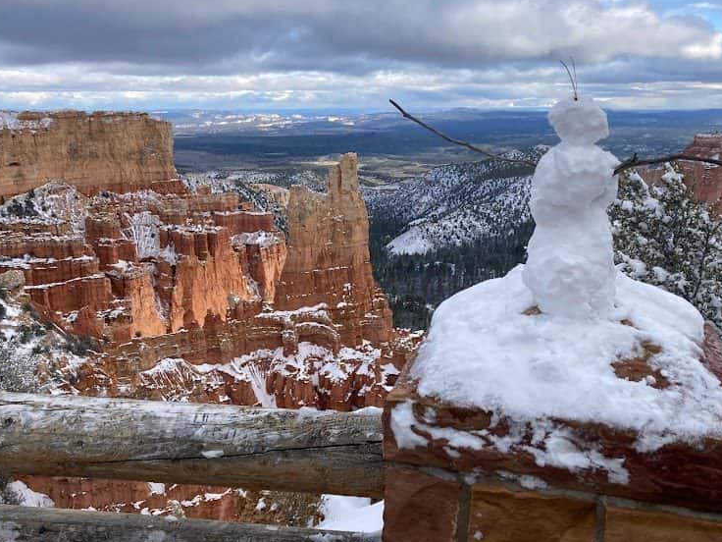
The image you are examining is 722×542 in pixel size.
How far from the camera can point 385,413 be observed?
1.41m

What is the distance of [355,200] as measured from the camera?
77.1 ft

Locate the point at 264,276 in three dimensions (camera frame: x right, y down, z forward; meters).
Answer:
(-5.18, 0.28, 32.51)

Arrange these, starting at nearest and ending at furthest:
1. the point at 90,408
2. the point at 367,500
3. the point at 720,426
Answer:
the point at 720,426
the point at 90,408
the point at 367,500

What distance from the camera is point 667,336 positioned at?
1504 mm

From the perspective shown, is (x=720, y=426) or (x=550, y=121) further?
(x=550, y=121)

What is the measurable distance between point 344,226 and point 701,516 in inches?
868

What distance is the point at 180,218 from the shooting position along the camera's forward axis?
28878 millimetres

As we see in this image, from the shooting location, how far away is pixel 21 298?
18.2 m

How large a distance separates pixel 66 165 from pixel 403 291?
1267 inches

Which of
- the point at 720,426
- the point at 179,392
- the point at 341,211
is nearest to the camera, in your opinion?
the point at 720,426

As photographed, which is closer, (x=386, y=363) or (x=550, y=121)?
(x=550, y=121)

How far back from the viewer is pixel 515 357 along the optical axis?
144cm

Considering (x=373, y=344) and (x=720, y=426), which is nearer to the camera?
(x=720, y=426)

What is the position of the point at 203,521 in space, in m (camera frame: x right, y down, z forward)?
(-0.57, 0.90, 2.21)

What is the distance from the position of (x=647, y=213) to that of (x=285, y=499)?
688 cm

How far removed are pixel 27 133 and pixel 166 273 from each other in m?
9.41

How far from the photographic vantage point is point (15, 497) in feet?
32.4

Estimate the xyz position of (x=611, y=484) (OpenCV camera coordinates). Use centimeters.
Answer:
(54, 46, 131)

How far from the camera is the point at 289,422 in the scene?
2025 mm

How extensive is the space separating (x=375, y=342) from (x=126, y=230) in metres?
13.7

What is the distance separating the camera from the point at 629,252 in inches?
286

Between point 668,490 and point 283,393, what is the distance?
687 inches
